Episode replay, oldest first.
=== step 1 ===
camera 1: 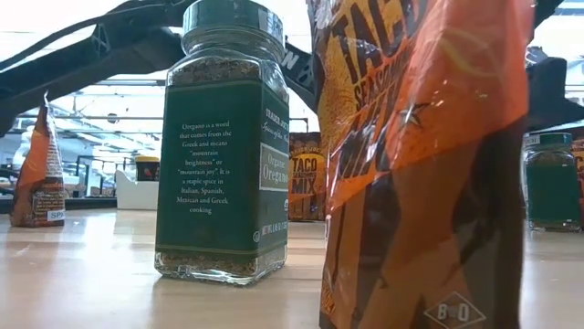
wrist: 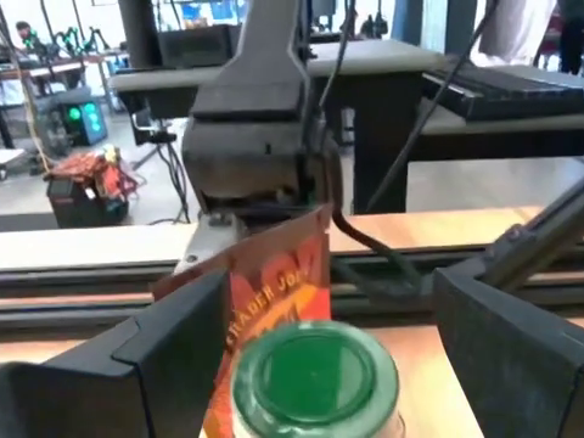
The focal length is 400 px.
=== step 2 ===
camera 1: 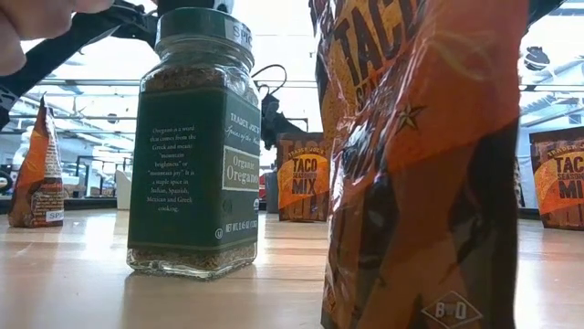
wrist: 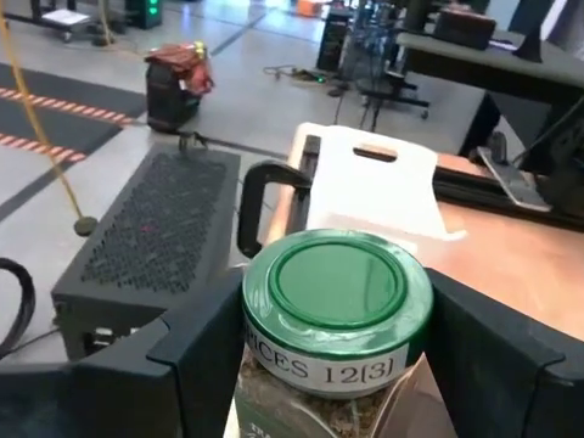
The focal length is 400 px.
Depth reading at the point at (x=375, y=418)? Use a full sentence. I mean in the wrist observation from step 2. From the lens, the point at (x=375, y=418) is about 0.081 metres away.
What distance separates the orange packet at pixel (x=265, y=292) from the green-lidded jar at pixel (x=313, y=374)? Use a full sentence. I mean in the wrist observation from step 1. A string stretched from the orange packet at pixel (x=265, y=292) to the green-lidded jar at pixel (x=313, y=374) would measure 0.052 metres.
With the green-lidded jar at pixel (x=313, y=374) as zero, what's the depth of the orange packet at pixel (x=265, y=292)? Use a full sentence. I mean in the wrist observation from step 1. The extra depth of the orange packet at pixel (x=265, y=292) over the green-lidded jar at pixel (x=313, y=374) is 0.048 metres.
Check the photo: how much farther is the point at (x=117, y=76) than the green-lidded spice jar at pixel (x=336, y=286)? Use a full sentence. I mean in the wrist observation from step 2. The depth of the point at (x=117, y=76) exceeds that of the green-lidded spice jar at pixel (x=336, y=286) by 2.870 metres.
